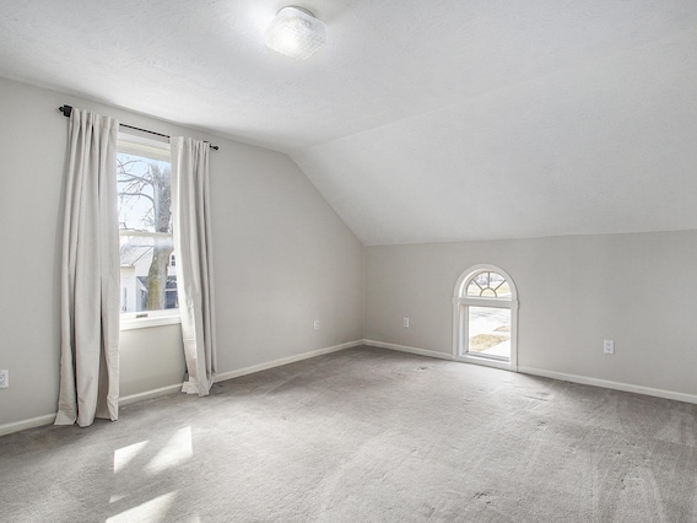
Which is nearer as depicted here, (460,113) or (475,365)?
(460,113)

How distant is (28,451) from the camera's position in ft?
8.12

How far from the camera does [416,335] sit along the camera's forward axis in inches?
195

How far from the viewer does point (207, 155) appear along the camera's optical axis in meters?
3.69

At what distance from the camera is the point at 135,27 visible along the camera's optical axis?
210cm

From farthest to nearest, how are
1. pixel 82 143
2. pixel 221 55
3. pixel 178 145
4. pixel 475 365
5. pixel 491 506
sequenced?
pixel 475 365 > pixel 178 145 > pixel 82 143 > pixel 221 55 > pixel 491 506

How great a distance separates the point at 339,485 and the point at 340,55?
93.2 inches

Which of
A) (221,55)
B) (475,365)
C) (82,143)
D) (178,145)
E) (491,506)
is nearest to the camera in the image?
(491,506)

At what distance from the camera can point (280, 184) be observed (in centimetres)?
443

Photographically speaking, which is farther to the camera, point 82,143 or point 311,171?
point 311,171

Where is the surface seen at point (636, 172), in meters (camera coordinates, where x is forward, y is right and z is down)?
(2.92, 2.18, -0.67)

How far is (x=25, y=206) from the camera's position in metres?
2.79

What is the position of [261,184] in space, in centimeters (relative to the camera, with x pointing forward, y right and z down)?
(424, -91, -81)

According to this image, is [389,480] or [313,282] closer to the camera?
[389,480]

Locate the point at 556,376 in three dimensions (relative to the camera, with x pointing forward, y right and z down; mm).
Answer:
(3790, 2029, 1118)

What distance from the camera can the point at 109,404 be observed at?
295 cm

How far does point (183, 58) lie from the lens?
2.39 m

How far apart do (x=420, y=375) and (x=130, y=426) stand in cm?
252

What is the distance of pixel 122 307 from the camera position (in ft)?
11.2

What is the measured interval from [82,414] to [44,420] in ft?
0.86

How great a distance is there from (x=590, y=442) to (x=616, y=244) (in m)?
1.88

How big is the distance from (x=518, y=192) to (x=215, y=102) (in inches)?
105

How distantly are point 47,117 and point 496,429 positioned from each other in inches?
149
